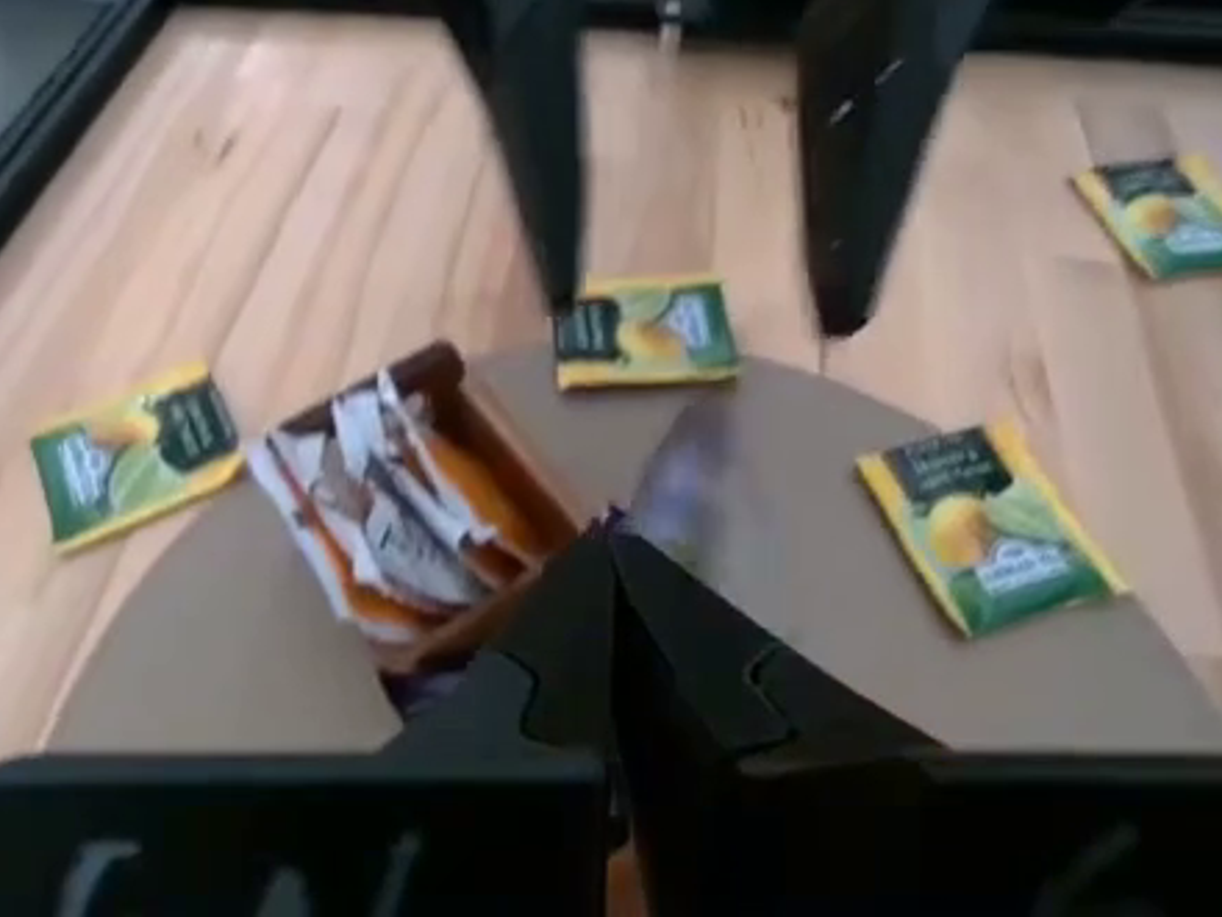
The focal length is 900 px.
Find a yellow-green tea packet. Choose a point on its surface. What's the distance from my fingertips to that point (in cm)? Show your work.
Where the fingertips would meet: pixel (610, 581), depth ~ 11.0 cm
Yellow-green tea packet: pixel (645, 334), depth ~ 38.4 cm
Ahead = object depth - fingertip depth = 38.4 - 11.0 = 27.4 cm
Right of the fingertips ~ 4.0 cm
Down from the fingertips ~ -5.7 cm
Distance = sqrt(ahead**2 + right**2 + down**2) = sqrt(27.4**2 + 4.0**2 + (-5.7)**2) = 28.3 cm
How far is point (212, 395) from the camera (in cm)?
37.0
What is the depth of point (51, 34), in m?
2.058
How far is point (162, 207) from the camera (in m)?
0.447
